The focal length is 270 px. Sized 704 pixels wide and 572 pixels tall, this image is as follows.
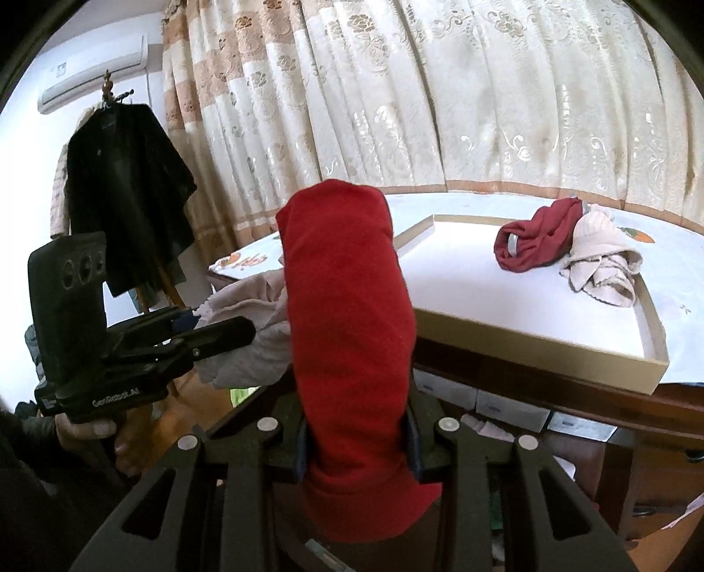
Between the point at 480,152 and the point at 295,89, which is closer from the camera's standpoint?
the point at 480,152

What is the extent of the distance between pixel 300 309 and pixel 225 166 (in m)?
1.44

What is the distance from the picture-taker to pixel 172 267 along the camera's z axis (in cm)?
117.5

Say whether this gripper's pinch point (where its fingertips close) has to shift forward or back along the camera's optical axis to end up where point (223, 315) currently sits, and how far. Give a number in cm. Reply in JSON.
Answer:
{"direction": "forward", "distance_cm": 2.8}

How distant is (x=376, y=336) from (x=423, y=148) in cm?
74.1

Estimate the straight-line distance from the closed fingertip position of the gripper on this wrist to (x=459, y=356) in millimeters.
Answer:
110

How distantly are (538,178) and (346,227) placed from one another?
0.68 m

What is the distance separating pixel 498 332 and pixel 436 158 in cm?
65.6

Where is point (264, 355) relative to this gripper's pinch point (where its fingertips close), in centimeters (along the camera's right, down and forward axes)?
(-5.9, -0.3, 3.5)

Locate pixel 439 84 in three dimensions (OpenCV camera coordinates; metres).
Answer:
(0.215, -0.561, 0.497)

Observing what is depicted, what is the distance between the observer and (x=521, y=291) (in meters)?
0.23

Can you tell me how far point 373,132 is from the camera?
2.273 feet

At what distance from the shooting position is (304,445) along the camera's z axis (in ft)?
0.25

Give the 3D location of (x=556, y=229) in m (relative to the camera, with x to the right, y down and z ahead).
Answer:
(0.221, -0.081, 0.226)

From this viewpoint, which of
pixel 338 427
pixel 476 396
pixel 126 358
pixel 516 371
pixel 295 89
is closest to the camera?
pixel 338 427

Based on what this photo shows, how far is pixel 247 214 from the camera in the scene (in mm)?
1281

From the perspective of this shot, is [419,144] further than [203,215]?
No

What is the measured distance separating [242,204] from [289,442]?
1.43 m

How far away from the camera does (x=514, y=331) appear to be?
0.15m

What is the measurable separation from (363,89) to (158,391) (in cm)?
84.7

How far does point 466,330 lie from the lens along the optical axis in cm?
18.0

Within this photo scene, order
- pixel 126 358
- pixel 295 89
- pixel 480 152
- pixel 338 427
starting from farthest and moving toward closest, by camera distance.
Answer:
1. pixel 295 89
2. pixel 480 152
3. pixel 126 358
4. pixel 338 427

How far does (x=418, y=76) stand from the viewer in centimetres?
50.9

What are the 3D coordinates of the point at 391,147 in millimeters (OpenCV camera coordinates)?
(108, -463, 698)

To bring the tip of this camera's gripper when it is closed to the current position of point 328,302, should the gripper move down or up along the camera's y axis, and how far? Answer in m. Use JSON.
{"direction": "up", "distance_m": 0.037}

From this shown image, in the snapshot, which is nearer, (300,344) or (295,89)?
(300,344)

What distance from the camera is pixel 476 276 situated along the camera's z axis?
0.28m
